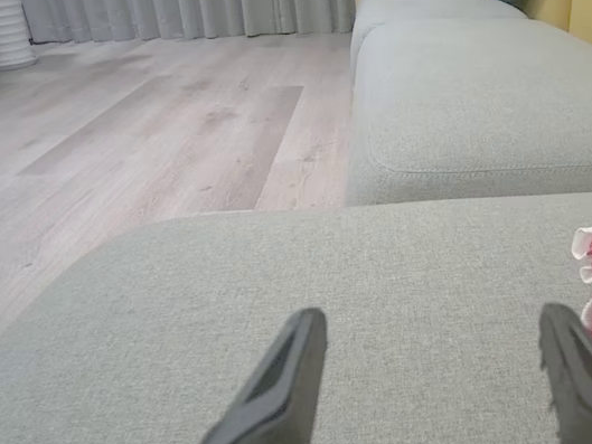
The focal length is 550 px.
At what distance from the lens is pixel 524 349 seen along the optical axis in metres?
0.277

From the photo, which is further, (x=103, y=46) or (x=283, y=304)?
(x=103, y=46)

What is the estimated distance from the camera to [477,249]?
37.9 centimetres

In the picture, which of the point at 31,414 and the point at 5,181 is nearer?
the point at 31,414

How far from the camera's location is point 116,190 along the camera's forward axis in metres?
1.604

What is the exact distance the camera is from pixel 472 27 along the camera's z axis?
132.1 cm

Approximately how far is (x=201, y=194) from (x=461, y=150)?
97.6 centimetres

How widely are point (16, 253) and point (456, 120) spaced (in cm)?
104.4

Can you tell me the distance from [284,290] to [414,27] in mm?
1191

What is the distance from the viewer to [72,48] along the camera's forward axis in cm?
374.7

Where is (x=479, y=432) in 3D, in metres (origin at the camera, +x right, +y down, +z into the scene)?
(0.084, 0.099, 0.237)

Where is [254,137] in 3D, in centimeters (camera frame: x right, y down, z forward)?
(-12.4, -27.5, 190.4)

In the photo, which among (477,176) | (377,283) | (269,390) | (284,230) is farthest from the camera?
(477,176)

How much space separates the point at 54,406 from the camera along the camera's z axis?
1.054 feet

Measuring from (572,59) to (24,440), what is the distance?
1.021 metres

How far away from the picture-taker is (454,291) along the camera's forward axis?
1.108 feet

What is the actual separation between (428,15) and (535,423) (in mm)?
1558

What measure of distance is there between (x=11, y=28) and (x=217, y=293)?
130.17 inches

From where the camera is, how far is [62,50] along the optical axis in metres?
3.690

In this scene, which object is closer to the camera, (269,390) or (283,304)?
(269,390)

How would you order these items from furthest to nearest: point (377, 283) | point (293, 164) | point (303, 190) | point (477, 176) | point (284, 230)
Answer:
point (293, 164)
point (303, 190)
point (477, 176)
point (284, 230)
point (377, 283)

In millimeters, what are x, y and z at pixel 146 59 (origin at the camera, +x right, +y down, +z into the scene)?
(-779, -870, 3309)

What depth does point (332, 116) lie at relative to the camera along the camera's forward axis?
2053 millimetres
